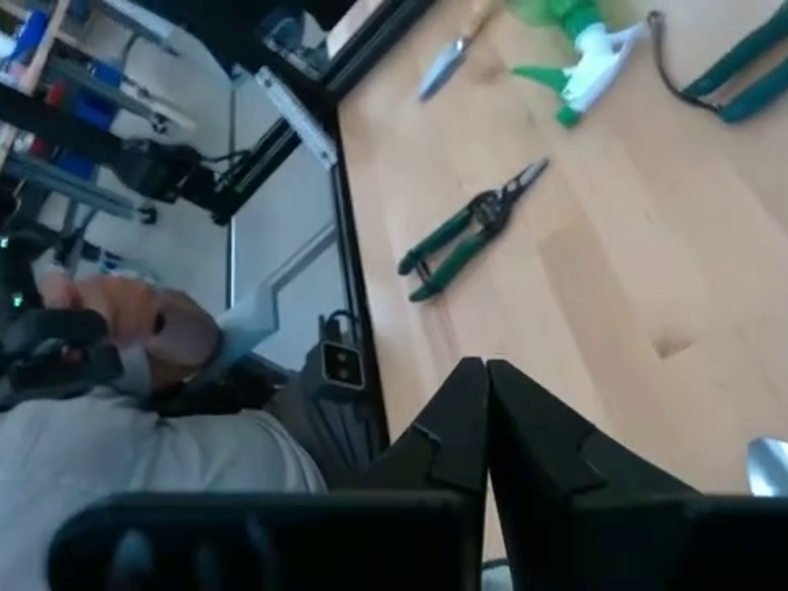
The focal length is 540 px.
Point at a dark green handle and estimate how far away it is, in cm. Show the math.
Pixel: (471, 245)
Edge pixels: (416, 301), (481, 236)
Size in the image = sqrt((481 - 416)**2 + (301 - 236)**2) = 92 px
Physical size ~ 8.2 cm
Distance = focal length * physical size / size in the image = 540 * 8.2 / 92 = 48.1 cm
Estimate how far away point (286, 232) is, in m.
2.602
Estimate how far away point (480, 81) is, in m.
0.545
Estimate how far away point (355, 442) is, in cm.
50.0
